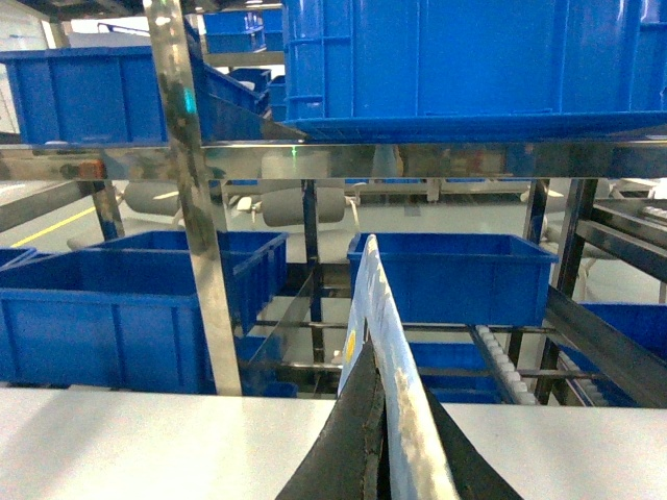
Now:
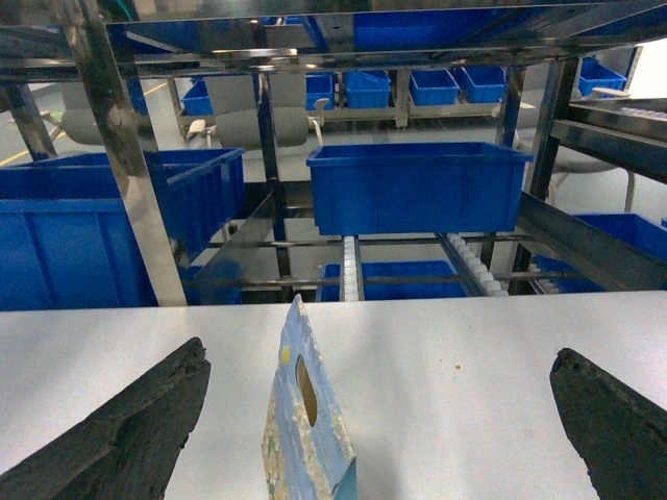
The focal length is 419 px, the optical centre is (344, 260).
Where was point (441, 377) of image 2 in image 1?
hidden
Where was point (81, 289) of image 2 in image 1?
[148, 370]
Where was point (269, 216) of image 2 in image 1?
[307, 295]
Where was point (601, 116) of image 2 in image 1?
[624, 221]
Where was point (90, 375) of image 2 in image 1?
[158, 458]
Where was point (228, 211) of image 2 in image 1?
[271, 289]
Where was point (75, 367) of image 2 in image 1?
[146, 449]
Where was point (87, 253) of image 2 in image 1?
[157, 340]
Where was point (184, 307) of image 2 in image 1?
[240, 398]
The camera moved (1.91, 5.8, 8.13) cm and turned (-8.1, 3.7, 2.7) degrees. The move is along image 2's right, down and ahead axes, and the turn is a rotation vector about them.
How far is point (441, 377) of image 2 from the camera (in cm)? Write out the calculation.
Match in image 1: hidden, so can't triangulate
Estimated depth ≈ 41.3 cm
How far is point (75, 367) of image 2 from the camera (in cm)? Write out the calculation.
Match in image 1: (146, 449)
Lens distortion: small
With the camera's turn undone = (146, 449) rotated by (8.1, -3.7, -2.7) degrees = (131, 396)
Shift in x = 131 - 75 = 56 px
Pixels from centre = 131 - 344 = -213 px
Depth = (focal length * move right - pixels from centre * move ahead) / shift = (419 * 1.91 - (-213) * 8.13) / 56 = (800.29 - (-1731.69)) / 56 = 2531.98 / 56 = 45.2 cm
